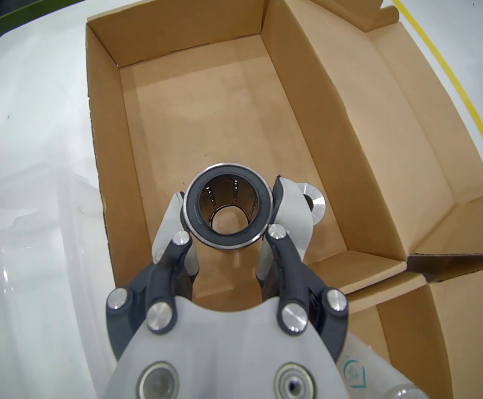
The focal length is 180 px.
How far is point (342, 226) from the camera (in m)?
0.188
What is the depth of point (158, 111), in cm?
22.2
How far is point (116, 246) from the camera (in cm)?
13.5
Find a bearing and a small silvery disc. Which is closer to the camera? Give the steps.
Bearing: pixel (193, 213), depth: about 10.4 cm
Small silvery disc: pixel (314, 202), depth: about 14.8 cm
Comparison: 10.4 < 14.8
Closer to the camera: bearing
